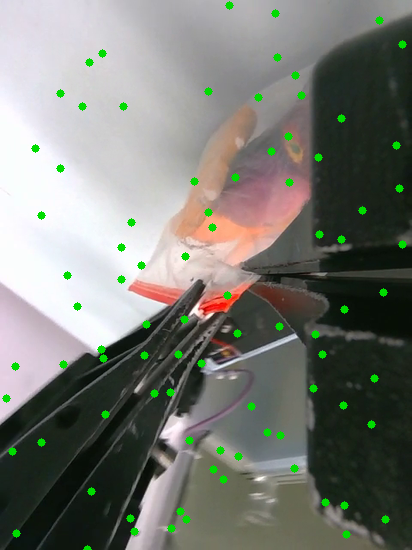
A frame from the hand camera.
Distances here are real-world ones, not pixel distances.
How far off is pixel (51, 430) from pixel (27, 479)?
1.7 centimeters
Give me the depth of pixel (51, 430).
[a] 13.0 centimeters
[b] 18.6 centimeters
a
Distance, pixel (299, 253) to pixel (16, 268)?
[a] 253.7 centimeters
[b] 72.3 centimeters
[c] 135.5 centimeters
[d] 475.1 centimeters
b
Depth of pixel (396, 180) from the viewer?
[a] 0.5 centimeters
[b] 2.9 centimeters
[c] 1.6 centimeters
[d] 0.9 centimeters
b
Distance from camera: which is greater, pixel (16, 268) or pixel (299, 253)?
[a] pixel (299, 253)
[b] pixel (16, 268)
b
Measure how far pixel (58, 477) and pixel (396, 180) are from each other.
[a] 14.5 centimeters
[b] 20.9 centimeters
a
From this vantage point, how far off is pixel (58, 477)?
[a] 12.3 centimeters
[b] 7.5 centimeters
a
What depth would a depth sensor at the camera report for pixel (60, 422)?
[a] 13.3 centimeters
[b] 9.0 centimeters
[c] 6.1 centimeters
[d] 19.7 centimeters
a
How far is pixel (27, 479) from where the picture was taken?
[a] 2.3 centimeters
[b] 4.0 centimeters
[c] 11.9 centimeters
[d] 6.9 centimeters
c
